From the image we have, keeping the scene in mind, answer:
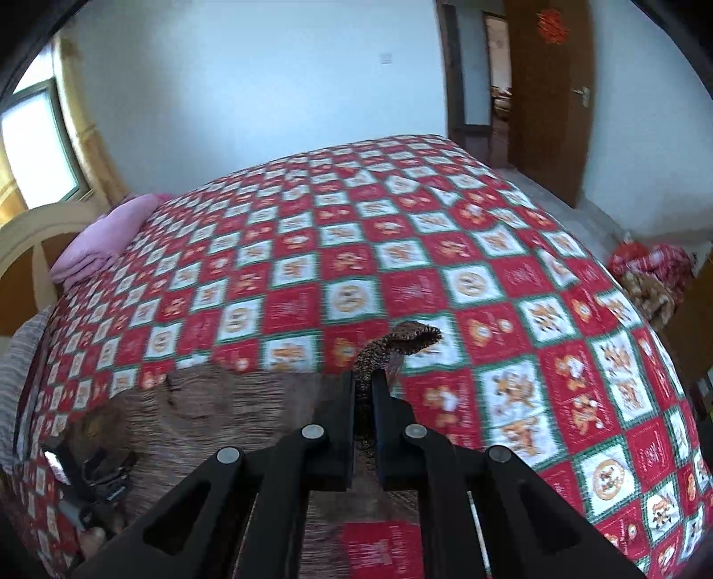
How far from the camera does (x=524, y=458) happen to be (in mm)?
226

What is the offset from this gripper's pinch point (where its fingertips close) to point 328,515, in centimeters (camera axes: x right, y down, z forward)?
(-3.3, 17.7, 9.0)

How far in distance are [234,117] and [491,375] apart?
203.9 cm

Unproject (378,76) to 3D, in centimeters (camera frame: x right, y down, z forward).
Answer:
(13.5, -159.3, 140.4)

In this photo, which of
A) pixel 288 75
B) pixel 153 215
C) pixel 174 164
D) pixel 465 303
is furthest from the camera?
pixel 174 164

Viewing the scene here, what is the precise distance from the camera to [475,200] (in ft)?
1.846

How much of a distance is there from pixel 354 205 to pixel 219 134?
5.242 feet

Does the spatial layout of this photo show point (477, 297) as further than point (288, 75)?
No

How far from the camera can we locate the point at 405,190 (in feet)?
2.088

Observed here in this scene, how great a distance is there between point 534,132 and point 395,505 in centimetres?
256.6

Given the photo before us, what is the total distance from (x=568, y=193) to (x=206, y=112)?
2709 millimetres

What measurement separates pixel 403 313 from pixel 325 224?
0.991ft

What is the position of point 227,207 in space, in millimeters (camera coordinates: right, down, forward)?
(-423, -317, 774)

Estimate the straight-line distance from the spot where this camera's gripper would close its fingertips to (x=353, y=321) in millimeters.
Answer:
264

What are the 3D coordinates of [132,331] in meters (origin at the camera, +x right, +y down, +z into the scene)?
(-0.504, 0.057, 0.455)

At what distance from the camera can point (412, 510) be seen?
217 millimetres

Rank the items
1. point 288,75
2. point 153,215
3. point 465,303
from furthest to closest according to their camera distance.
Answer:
point 288,75 → point 153,215 → point 465,303

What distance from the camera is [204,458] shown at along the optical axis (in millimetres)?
269

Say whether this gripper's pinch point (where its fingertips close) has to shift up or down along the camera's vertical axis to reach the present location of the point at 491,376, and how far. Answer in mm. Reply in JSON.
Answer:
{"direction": "down", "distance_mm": 50}

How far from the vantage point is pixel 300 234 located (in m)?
0.569

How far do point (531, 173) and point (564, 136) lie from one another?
61.1 centimetres

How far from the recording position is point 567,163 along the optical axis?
1390 mm

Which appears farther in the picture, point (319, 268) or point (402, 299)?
point (319, 268)

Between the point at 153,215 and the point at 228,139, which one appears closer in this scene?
the point at 153,215

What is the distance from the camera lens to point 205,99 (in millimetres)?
1243

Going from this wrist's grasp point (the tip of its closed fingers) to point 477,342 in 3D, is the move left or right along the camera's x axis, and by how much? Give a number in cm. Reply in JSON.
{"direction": "right", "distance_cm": 15.7}

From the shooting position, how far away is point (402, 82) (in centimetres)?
145.0
